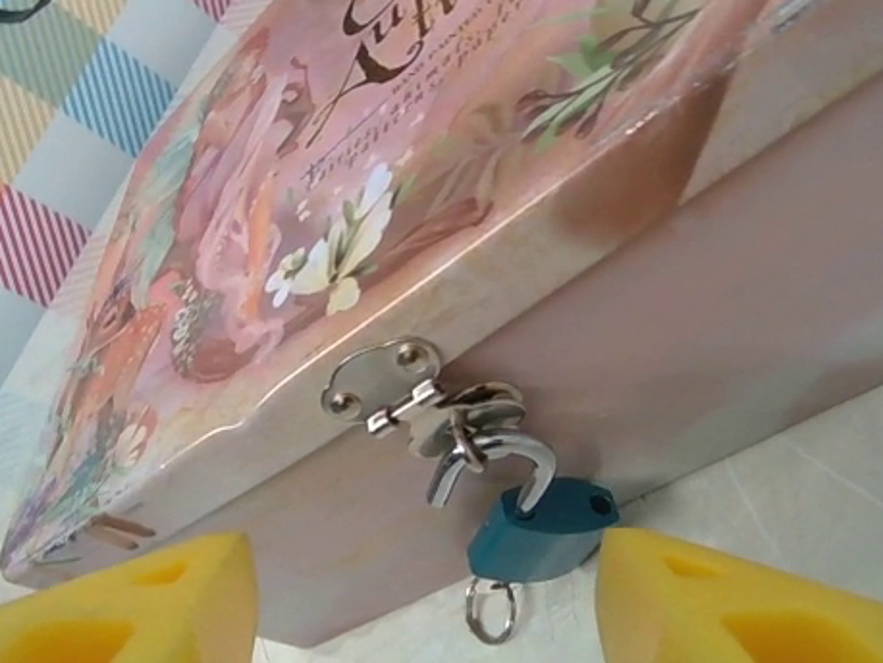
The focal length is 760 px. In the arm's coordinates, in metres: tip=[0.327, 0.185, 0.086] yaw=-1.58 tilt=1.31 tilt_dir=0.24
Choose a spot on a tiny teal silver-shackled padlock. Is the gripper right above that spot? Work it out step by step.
Tiny teal silver-shackled padlock: pixel (538, 529)
Where the gripper would land: (423, 569)
Gap right in the picture ≈ -0.015 m (measured parallel to the ground, though from here the point appears right of the landing spot)
Gap up in the picture ≈ 0.027 m
Picture right, in the arm's axes = (cos(yaw), sin(yaw)) = (cos(-1.58), sin(-1.58)) = (-0.009, -1.000)
Picture up, in the arm's axes = (-sin(yaw), cos(yaw)) = (1.000, -0.009)
Move = gap right · picture right + gap up · picture up = -0.015 · (-0.009, -1.000) + 0.027 · (1.000, -0.009) = (0.027, 0.015) m
Goal = tip + move = (0.327, 0.185) + (0.027, 0.015) = (0.354, 0.200) m
Distance to move = √(0.027² + 0.015²) = 0.031 m
Lined up (within 0.02 m)? 0.031 ≥ 0.02, so no
